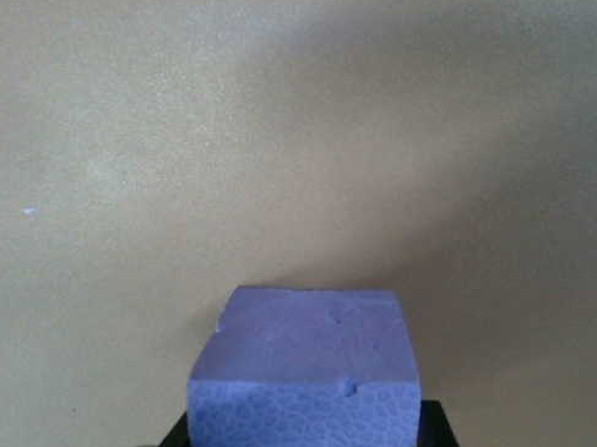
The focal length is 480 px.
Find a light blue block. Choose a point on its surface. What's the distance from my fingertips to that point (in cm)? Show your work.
Where the fingertips would meet: pixel (317, 434), depth: about 16.4 cm
Light blue block: pixel (303, 385), depth: about 11.8 cm
Forward = object depth - fingertip depth = 11.8 - 16.4 = -4.6 cm
Right of the fingertips: about -0.1 cm
Down from the fingertips: about -3.0 cm
Straight-line distance = sqrt(forward^2 + right^2 + down^2) = sqrt((-4.6)^2 + (-0.1)^2 + (-3.0)^2) = 5.5 cm
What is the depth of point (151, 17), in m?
0.142
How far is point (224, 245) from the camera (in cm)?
16.5
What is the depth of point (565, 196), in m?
0.159
